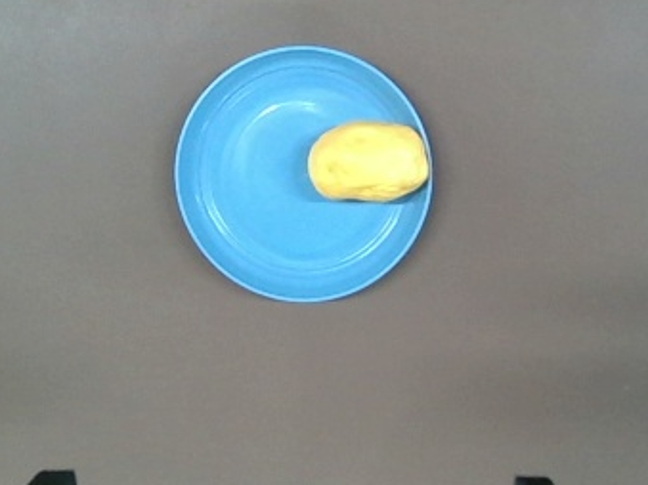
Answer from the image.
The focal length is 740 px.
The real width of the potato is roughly six centimetres.
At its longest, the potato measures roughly nine centimetres.
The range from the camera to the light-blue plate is fifty-nine centimetres.
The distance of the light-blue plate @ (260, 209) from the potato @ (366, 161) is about ten centimetres.
